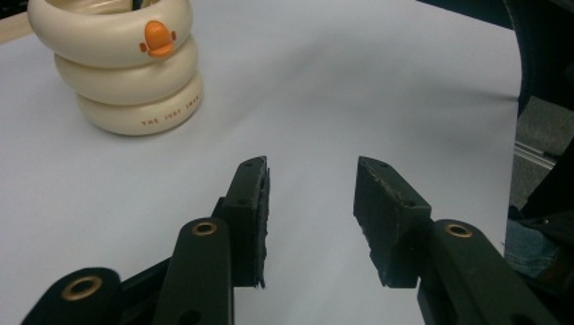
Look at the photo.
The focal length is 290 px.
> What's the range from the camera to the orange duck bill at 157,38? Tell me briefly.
Depth: 18.8 cm.
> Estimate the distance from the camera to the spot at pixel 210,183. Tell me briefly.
22.8 cm from the camera.
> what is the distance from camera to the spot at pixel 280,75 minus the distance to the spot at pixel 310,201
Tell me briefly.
by 9.3 cm
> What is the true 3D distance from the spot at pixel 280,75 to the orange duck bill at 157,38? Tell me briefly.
Somewhere around 15.5 cm.
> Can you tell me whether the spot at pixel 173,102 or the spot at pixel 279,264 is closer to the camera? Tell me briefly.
The spot at pixel 279,264 is closer to the camera.
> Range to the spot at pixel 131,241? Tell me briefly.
The spot at pixel 131,241 sits about 19.4 cm away.
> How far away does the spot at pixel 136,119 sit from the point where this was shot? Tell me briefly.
I'd say 22.7 cm.
